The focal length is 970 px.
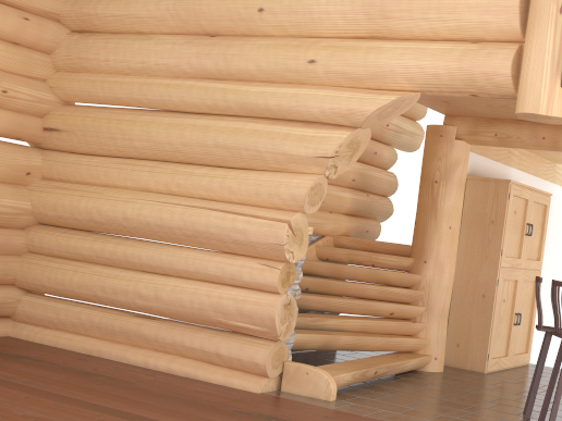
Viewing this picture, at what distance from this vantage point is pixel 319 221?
37.6 feet

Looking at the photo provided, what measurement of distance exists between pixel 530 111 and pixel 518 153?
658 centimetres

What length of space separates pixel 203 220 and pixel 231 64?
1456mm

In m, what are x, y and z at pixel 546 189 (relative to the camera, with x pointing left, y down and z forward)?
(-4.20, -0.33, 15.07)

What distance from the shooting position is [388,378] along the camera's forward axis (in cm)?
1033

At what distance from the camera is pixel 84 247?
31.8 feet

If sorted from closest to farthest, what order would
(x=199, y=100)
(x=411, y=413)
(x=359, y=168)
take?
(x=411, y=413) → (x=199, y=100) → (x=359, y=168)

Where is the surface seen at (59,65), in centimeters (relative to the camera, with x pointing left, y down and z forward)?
(227, -149, 1013)

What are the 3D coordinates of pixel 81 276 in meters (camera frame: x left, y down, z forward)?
(1.97, 0.66, 9.68)

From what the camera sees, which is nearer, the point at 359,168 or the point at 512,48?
the point at 512,48

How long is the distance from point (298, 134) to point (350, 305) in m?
2.86

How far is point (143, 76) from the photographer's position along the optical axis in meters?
9.61

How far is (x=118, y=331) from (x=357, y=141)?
298 cm

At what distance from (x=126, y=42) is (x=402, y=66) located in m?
3.03

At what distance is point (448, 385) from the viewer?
10.3m

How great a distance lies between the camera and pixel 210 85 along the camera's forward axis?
9113 mm

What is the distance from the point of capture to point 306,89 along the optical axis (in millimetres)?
8556

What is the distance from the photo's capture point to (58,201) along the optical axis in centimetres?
983

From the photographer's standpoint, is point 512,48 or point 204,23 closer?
point 512,48

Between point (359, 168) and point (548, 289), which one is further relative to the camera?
point (548, 289)

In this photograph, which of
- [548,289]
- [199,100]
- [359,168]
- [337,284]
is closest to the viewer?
[199,100]

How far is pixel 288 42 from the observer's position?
8.69 meters

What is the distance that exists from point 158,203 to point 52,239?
1412 millimetres
